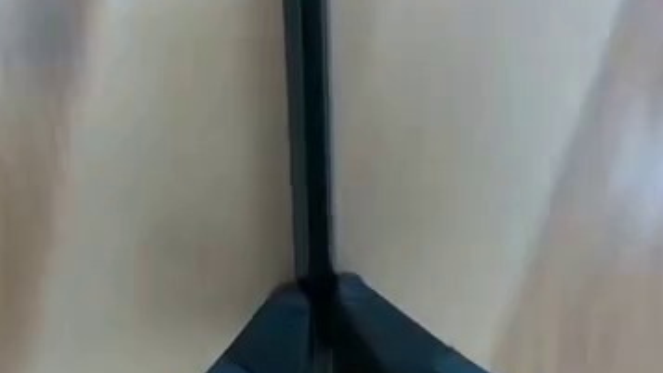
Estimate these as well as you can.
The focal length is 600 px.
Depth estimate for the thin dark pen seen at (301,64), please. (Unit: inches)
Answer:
3.8in
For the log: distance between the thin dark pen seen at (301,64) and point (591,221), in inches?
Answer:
2.5in
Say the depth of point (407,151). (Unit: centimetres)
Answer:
10.6cm
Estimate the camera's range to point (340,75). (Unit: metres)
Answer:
0.100m
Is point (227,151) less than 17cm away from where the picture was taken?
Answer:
yes
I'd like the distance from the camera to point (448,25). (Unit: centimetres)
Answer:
10.3cm
